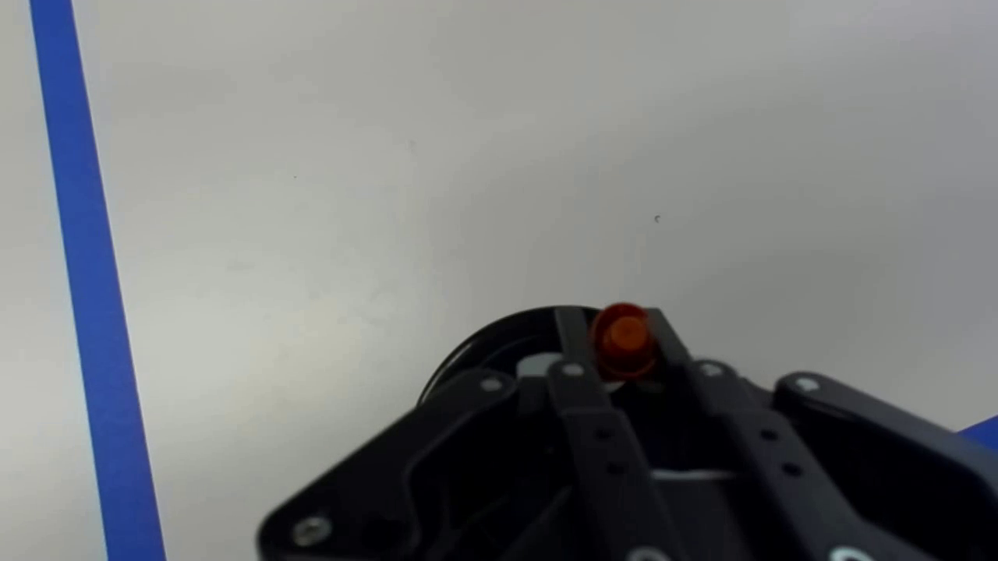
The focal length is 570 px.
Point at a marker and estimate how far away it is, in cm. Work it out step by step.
Location: (625, 344)
Edges: (595, 349), (652, 335)
Span in pixels = √((652 - 595)² + (349 - 335)²) = 59 px
Actual span ≈ 1.5 cm
Distance from the camera = focal length · actual span / span in pixels = 570 · 1.5 / 59 = 14.5 cm
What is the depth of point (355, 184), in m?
0.310
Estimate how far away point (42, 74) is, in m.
0.331
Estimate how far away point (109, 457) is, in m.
0.267
